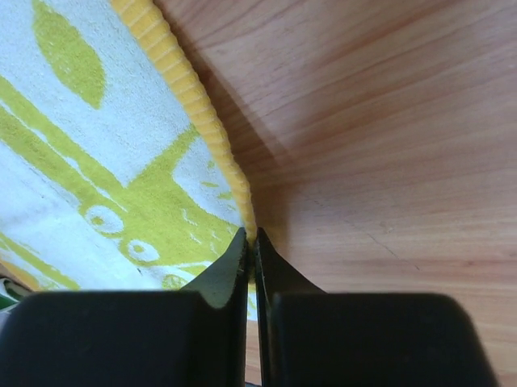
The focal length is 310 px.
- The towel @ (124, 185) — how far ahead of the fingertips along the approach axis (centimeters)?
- Estimated 3 cm.
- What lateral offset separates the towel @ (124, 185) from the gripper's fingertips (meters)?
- I'd say 0.07 m to the left.
